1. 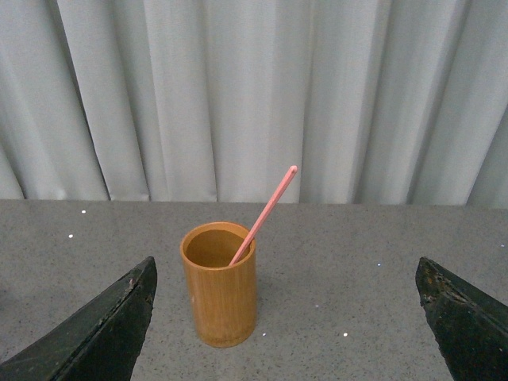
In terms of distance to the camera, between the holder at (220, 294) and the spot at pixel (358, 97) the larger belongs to the spot at pixel (358, 97).
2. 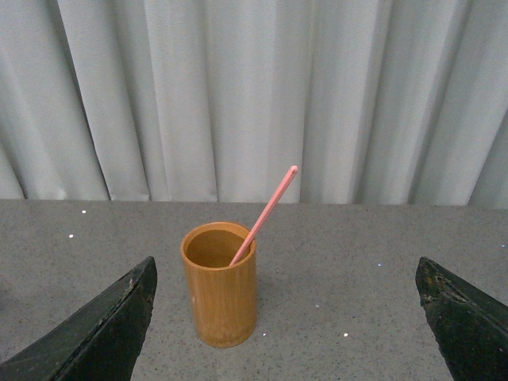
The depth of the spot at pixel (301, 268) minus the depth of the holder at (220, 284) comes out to 17.2 cm.
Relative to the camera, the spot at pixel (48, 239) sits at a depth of 54.5 cm.
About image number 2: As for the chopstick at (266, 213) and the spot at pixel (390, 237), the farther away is the spot at pixel (390, 237).
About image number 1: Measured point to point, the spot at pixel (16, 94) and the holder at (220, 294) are 51.8 cm apart.
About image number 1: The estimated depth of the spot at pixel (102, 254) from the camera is 51.6 cm.
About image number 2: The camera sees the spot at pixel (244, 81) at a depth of 53.6 cm.
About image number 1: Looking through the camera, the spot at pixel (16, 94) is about 54.5 cm away.
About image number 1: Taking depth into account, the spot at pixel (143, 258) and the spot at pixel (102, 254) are 7.2 cm apart.
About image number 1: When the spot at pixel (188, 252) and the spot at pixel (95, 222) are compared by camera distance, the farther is the spot at pixel (95, 222).
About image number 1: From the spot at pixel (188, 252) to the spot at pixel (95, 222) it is 32.8 cm.
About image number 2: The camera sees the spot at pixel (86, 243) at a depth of 53.9 cm.
